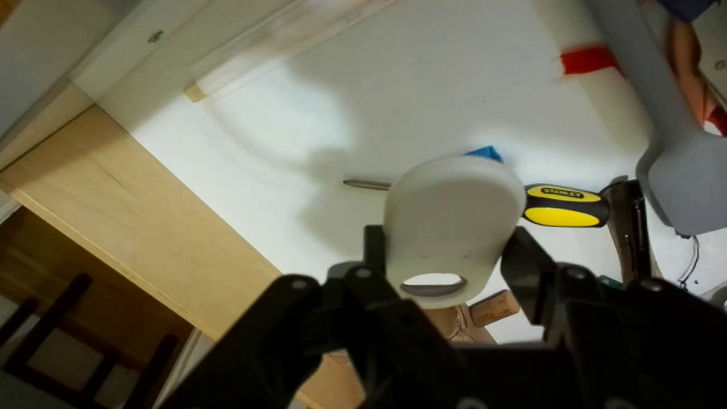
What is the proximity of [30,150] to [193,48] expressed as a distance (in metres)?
0.13

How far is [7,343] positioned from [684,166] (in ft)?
8.38

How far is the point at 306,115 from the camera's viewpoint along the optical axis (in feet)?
0.99

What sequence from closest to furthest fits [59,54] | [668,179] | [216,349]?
[216,349]
[59,54]
[668,179]

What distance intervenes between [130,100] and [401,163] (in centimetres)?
21.1

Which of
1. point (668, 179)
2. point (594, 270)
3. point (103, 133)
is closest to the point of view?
point (668, 179)

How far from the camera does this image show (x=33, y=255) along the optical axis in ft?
5.66

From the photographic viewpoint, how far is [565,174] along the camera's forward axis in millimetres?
302

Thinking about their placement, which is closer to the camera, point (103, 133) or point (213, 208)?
point (103, 133)

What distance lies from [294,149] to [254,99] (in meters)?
0.05

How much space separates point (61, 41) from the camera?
0.17m

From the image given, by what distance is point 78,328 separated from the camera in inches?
80.52

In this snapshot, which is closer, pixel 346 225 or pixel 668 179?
pixel 668 179

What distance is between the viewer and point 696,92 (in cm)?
23.7

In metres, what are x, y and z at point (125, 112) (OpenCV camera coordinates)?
(-0.187, -0.073, 0.325)

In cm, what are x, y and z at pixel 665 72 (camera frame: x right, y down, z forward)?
(16.2, -7.2, 22.6)

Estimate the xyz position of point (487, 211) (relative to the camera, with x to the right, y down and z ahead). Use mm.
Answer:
(42, 2, 146)

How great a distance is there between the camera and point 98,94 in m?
0.30

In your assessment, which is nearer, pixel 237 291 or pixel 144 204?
pixel 144 204

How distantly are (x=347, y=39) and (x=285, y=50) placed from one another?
0.140 feet

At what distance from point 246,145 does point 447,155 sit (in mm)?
156

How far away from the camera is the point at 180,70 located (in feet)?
0.96

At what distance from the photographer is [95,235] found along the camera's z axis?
29.0cm
